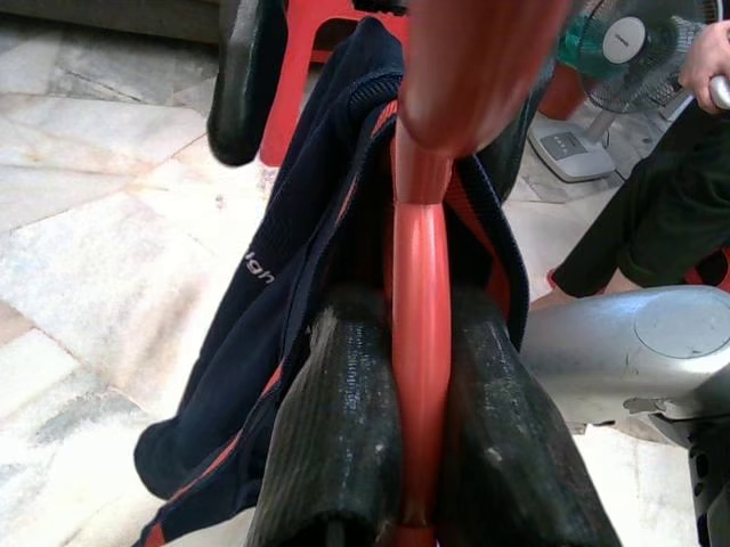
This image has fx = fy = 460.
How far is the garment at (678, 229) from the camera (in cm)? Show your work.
Actual span ≈ 19.5 cm
Edge pixels: (623, 186), (709, 253)
Apparent span = √((709 - 623)² + (253 - 186)²) = 109 px
Depth = focal length × actual span / apparent span = 460 × 19.5 / 109 = 82.3 cm
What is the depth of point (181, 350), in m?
0.870
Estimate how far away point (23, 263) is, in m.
0.874
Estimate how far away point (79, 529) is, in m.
0.681
